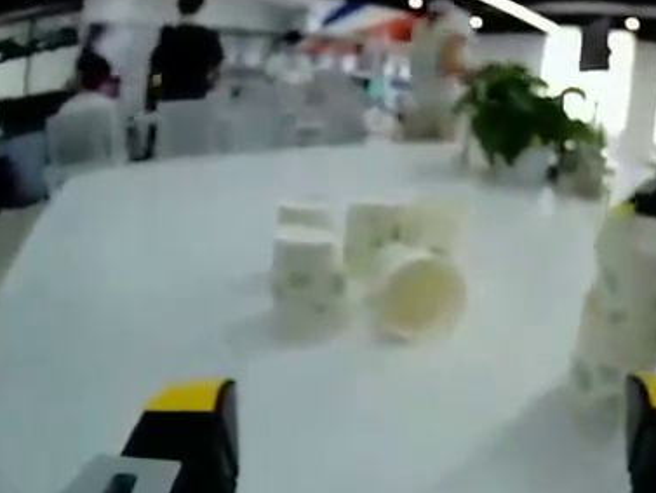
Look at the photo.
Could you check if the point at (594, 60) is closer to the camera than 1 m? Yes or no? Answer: no
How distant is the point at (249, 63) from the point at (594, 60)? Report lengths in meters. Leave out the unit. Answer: 4.30
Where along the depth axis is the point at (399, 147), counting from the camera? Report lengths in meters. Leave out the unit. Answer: 1.34
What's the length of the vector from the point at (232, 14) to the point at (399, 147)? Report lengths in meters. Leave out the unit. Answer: 4.33
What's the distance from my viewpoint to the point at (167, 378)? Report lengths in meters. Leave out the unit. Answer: 0.26
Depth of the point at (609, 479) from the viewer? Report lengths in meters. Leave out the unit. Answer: 0.15
